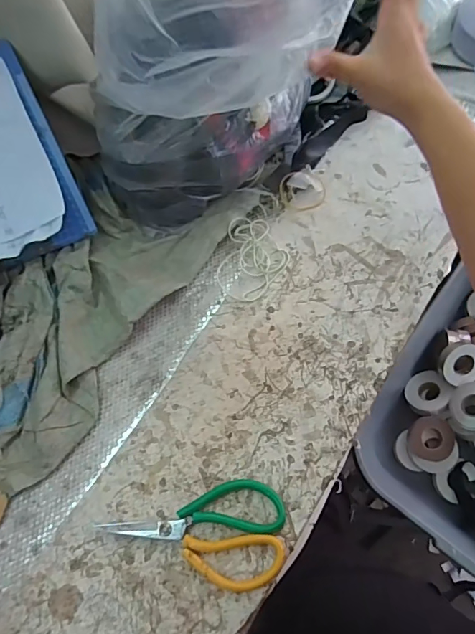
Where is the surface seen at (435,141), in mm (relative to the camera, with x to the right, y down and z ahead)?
(171, -150, 393)

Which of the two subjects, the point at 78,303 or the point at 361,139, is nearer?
the point at 78,303

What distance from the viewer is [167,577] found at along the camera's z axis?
17.11 inches

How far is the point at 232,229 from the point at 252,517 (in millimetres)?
365

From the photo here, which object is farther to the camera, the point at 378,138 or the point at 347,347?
the point at 378,138

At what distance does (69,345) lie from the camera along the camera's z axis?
551 millimetres

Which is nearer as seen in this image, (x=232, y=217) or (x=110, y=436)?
(x=110, y=436)

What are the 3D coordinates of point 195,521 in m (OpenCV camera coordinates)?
(-0.044, 0.215, 0.454)

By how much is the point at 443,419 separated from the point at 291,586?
447mm

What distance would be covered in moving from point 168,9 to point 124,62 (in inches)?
4.18

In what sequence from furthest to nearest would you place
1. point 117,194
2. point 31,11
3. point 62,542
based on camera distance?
point 117,194
point 31,11
point 62,542

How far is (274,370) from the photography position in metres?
0.526

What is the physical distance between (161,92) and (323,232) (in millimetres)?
252

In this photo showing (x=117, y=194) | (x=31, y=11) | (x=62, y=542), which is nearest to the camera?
(x=62, y=542)

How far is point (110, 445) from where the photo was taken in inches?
20.05

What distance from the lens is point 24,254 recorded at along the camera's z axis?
2.011 ft

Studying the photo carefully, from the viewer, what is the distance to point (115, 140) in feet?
1.815

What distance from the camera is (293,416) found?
49.7cm

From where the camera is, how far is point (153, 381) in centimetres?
54.2

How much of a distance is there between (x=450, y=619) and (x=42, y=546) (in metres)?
0.471

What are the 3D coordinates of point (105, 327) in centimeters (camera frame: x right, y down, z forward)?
(-16.1, 1.5, 57.2)

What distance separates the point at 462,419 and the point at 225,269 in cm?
53.0

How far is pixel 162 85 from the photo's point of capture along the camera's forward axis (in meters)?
0.497
